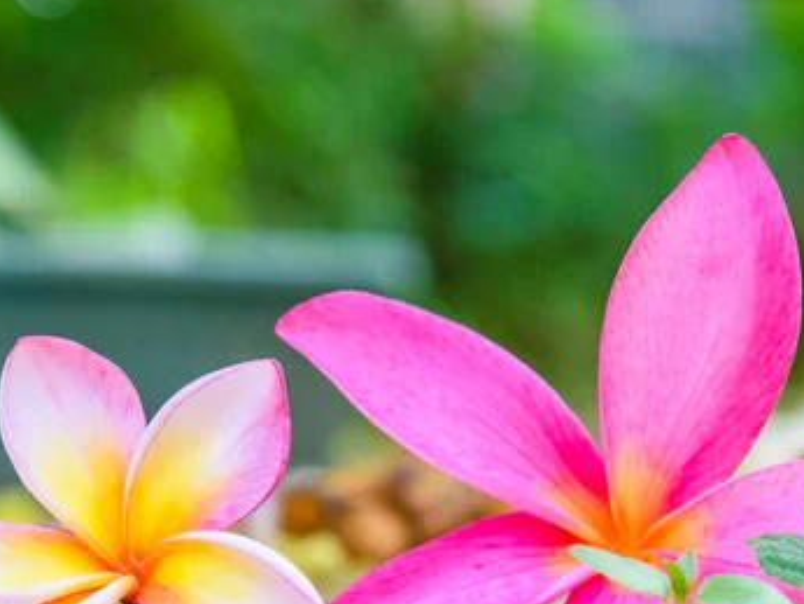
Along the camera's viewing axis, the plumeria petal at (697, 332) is 351 millimetres out.
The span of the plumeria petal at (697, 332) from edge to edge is 27 millimetres.
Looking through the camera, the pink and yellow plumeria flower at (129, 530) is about 345 millimetres away.
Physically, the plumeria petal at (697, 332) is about 56 millimetres in length.
